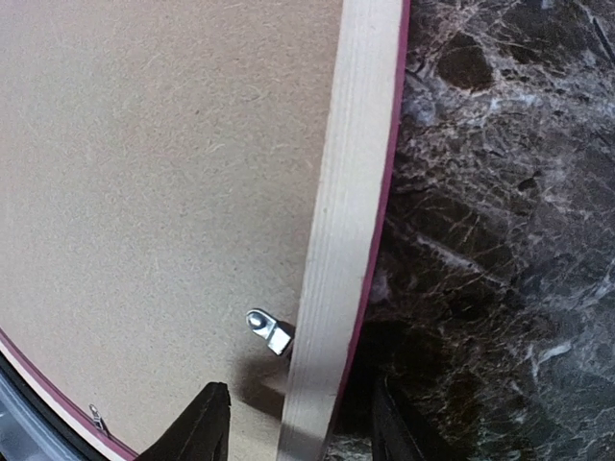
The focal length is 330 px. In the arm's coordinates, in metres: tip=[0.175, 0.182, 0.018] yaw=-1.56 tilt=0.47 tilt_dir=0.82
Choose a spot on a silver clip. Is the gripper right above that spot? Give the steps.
Silver clip: at (279, 333)
Spot straight below the gripper: (300, 398)
Gap right in the image ≈ -0.008 m
Gap up in the image ≈ 0.020 m
Image right, in the arm's axes = (cos(yaw), sin(yaw)) = (cos(-1.56), sin(-1.56)) = (0.011, -1.000)
Image up, in the arm's axes = (-sin(yaw), cos(yaw)) = (1.000, 0.011)
Move = gap right × image right + gap up × image up = -0.008 × (0.011, -1.000) + 0.020 × (1.000, 0.011) = (0.020, 0.008) m
Goal = tip + move = (0.175, 0.182) + (0.020, 0.008) = (0.195, 0.190) m
Length of the move = √(0.020² + 0.008²) = 0.022 m
Lined up (within 0.02 m)? 0.022 ≥ 0.02, so no
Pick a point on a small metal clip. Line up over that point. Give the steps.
Small metal clip: at (97, 418)
Spot straight below the gripper: (300, 398)
Gap right in the image ≈ -0.125 m
Gap up in the image ≈ -0.061 m
Image right, in the arm's axes = (cos(yaw), sin(yaw)) = (cos(-1.56), sin(-1.56)) = (0.011, -1.000)
Image up, in the arm's axes = (-sin(yaw), cos(yaw)) = (1.000, 0.011)
Move = gap right × image right + gap up × image up = -0.125 × (0.011, -1.000) + (-0.061) × (1.000, 0.011) = (-0.062, 0.124) m
Goal = tip + move = (0.175, 0.182) + (-0.062, 0.124) = (0.113, 0.306) m
Length of the move = √((-0.062)² + 0.124²) = 0.139 m
Lined up before the move (within 0.02 m)? 0.139 ≥ 0.02, so no
